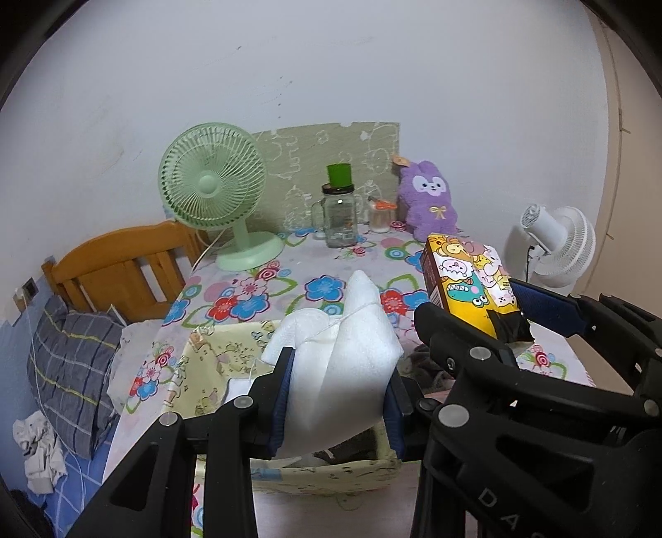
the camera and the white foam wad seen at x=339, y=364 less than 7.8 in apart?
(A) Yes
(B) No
A
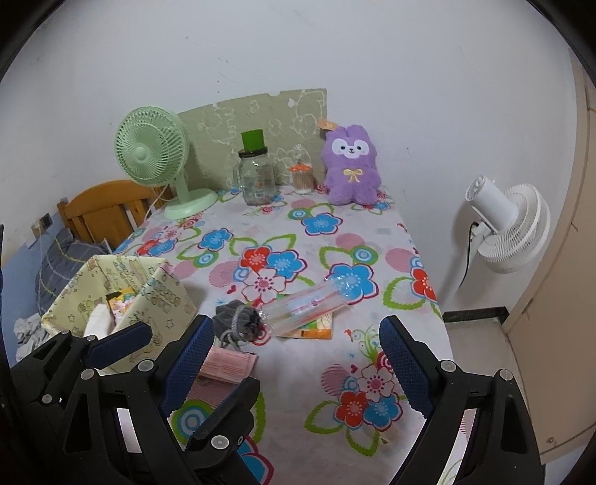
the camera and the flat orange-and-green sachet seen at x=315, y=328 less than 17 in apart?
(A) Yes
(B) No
A
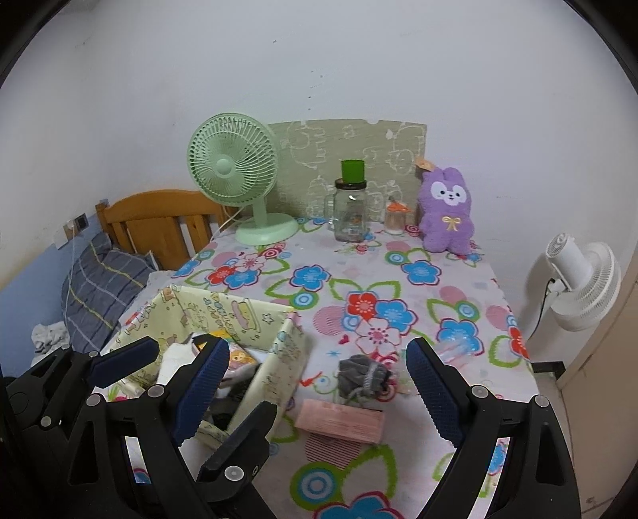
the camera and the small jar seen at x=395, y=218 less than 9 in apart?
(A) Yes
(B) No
B
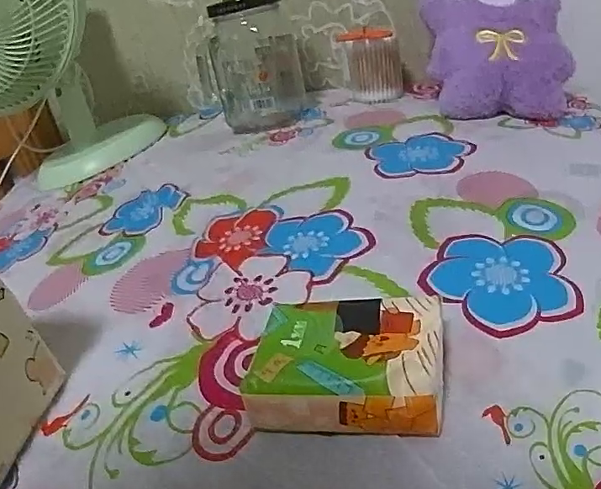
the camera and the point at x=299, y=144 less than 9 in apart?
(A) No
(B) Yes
A
